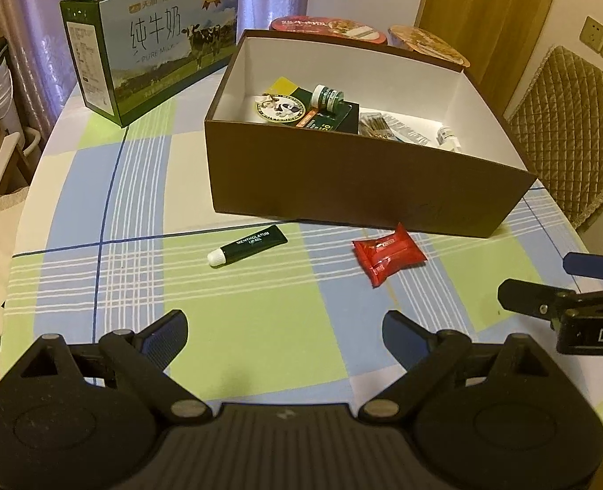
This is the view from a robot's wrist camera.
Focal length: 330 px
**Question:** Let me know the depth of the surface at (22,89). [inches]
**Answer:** 38.2 in.

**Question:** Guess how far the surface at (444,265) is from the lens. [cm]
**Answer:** 35.1 cm.

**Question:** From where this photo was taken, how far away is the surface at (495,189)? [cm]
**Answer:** 30.8 cm.

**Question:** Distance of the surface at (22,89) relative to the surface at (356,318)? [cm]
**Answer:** 167.4 cm.

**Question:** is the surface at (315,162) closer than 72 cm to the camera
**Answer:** Yes.

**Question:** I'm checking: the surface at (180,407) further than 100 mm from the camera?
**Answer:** No.

